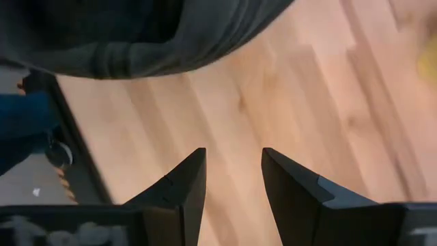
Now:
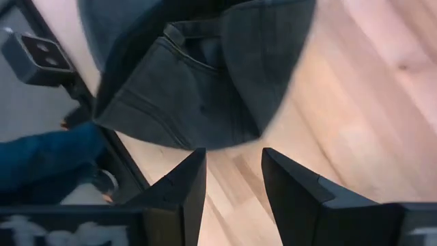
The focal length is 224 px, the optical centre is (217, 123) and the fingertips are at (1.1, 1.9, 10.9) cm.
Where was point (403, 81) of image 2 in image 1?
[348, 135]
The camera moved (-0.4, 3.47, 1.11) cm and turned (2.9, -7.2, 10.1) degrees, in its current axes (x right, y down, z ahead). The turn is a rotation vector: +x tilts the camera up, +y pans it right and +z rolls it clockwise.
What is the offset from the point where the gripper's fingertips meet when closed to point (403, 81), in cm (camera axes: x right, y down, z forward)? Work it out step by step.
Same point in image 1: (348, 135)
Lens distortion: small
Corrected for the turn = (348, 135) rotated by (-2.9, 7.2, -10.1) degrees = (390, 120)
Parallax in y = 120 - 81 = 39 px
Pixels from centre = 120 - 123 = -3 px
Depth = (focal length · move down - pixels from centre · move ahead) / parallax = (224 · 3.47 - (-3) · 1.11) / 39 = (777.28 - (-3.33)) / 39 = 780.61 / 39 = 20.0 cm
Right of the camera ≈ 16.9 cm
Down from the camera ≈ -3.8 cm
Offset = (right, down, depth) - fingertips = (16.9, -3.8, 20.0) - (1.1, 1.9, 10.9) = (15.8, -5.7, 9.1) cm
Between the fingers? no
